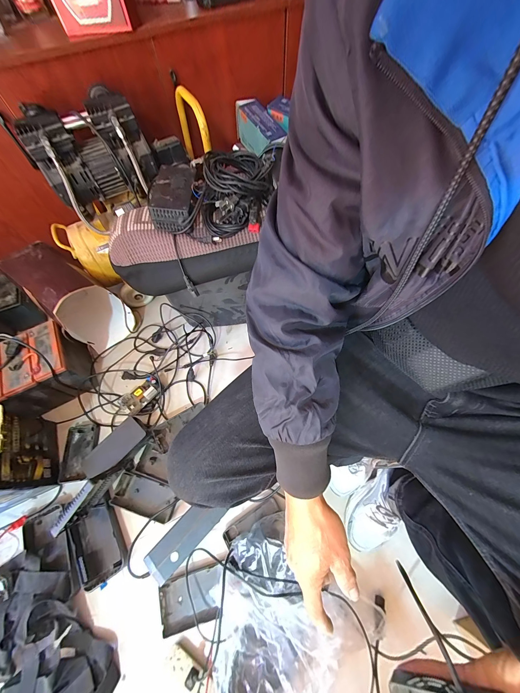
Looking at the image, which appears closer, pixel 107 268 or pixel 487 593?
pixel 487 593

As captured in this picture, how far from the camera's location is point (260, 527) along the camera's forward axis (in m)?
0.572

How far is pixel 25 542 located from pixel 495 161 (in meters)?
1.057

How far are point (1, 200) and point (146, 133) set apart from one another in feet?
1.546

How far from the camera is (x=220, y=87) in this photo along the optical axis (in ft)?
2.684

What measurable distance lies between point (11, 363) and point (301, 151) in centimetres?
87.7

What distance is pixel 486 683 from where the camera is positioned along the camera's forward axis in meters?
0.231

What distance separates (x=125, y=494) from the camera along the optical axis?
2.246 feet

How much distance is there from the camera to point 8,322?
0.847 metres

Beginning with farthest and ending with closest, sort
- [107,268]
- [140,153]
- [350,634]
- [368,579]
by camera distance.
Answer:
[107,268], [140,153], [368,579], [350,634]

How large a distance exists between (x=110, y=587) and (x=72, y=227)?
38.53 inches

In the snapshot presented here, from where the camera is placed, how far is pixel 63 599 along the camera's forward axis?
1.866 feet

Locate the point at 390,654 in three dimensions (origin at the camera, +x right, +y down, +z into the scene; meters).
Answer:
(0.261, 0.616, 0.507)

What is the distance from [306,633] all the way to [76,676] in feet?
1.577

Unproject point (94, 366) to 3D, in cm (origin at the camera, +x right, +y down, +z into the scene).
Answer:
(-54.8, 6.7, 83.9)

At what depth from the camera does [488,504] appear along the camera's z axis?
28.6 centimetres

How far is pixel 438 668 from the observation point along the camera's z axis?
0.250 meters

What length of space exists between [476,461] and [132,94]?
1.133 metres

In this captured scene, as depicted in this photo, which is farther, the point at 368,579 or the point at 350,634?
the point at 368,579

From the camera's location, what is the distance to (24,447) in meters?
0.638

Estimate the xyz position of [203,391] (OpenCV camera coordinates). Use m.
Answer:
(-0.183, 0.144, 0.814)

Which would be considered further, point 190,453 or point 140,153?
point 140,153

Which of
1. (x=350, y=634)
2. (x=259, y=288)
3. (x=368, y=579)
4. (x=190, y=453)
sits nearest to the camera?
(x=259, y=288)
